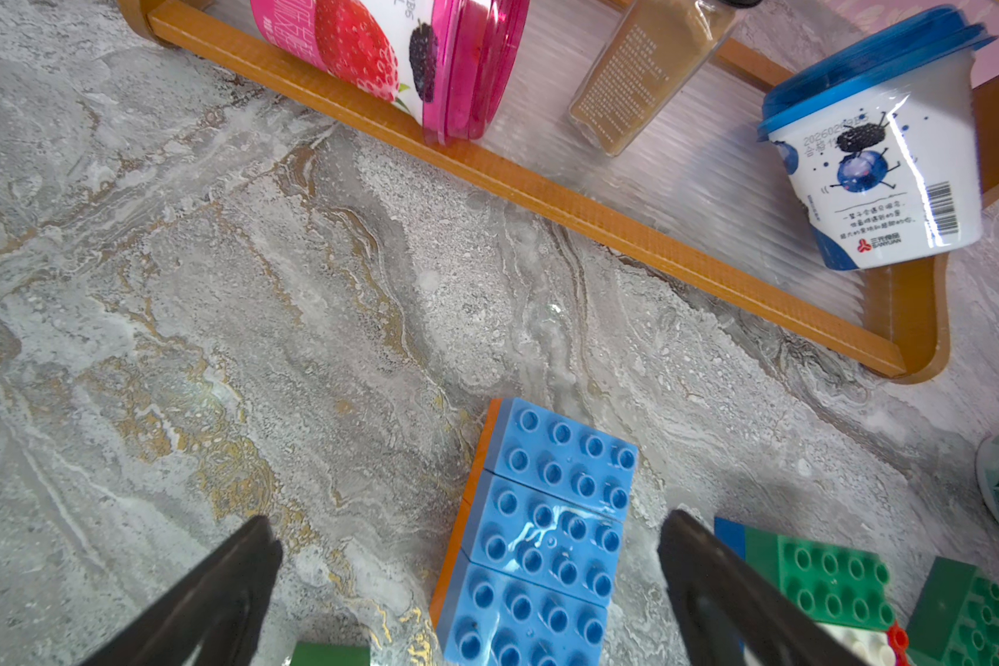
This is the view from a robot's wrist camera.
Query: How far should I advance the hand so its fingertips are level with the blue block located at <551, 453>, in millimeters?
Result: ~65 millimeters
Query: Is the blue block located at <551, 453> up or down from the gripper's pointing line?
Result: down
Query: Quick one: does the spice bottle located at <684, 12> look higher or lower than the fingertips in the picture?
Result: higher
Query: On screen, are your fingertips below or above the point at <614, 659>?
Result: above
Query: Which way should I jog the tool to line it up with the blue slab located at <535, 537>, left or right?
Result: right
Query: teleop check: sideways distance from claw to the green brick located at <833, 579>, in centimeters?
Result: right by 17.5 centimeters
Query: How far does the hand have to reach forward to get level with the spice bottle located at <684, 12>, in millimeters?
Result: ~137 millimeters
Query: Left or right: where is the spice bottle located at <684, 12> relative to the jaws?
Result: right
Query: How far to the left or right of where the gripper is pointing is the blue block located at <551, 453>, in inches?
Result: right by 1.4 inches
